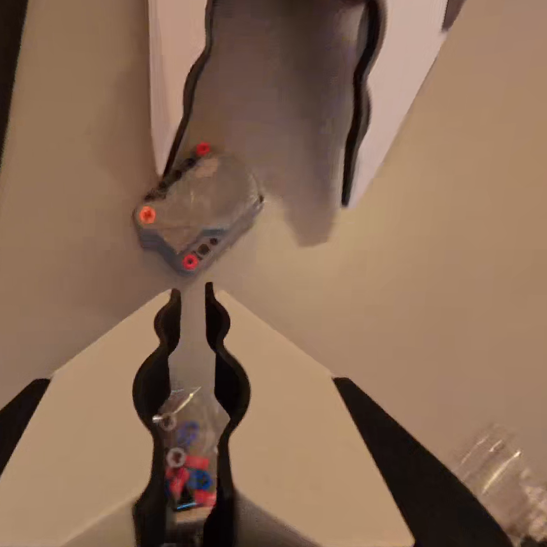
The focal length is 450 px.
pixel (384, 451) depth (from camera): 3 inches.
estimated depth of pixel (337, 322): 8 inches.
nearer the camera, pixel (88, 259) or pixel (521, 58): Pixel (88, 259).
distance camera to the assembly @ (197, 205): 7 inches.
pixel (191, 381) depth from viewpoint: 7 inches.
farther item, pixel (129, 42) vs pixel (166, 7): Pixel (129, 42).
